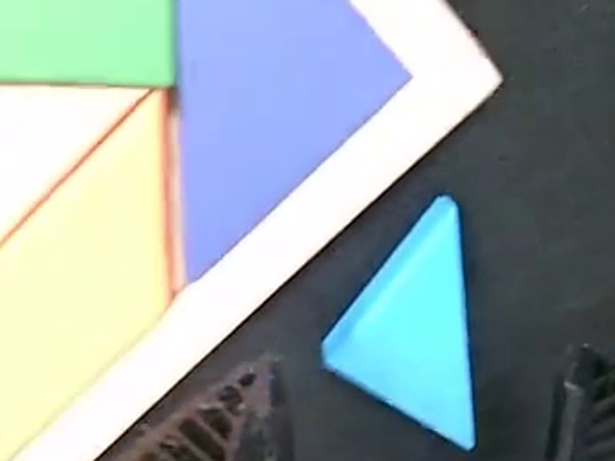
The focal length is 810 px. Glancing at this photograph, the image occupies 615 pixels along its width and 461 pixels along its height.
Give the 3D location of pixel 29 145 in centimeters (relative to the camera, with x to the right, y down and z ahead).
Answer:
(-4.2, -1.3, 12.6)

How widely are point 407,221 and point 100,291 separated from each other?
5.3 cm

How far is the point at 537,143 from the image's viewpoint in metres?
0.14

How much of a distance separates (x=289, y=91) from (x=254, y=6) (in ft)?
0.04

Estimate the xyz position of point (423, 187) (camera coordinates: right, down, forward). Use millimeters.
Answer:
(20, -7, 140)

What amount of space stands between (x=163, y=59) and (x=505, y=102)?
0.187 ft

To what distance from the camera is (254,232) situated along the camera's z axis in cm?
13.4

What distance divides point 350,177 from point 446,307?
3.0cm

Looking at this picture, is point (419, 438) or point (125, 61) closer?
point (125, 61)

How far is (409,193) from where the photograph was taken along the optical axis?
0.14m

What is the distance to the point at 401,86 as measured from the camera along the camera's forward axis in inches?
4.97

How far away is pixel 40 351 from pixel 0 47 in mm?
48

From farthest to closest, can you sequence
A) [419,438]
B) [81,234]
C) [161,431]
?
[419,438] → [81,234] → [161,431]

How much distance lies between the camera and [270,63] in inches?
4.87

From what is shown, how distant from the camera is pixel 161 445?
0.11 meters

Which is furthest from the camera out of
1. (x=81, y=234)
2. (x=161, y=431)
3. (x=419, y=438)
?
(x=419, y=438)

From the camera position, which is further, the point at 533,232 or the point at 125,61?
the point at 533,232

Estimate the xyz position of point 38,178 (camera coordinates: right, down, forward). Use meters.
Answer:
(-0.041, -0.008, 0.128)

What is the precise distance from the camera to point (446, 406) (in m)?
0.15

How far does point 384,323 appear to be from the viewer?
0.462 feet

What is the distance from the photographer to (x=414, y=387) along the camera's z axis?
14.6 cm
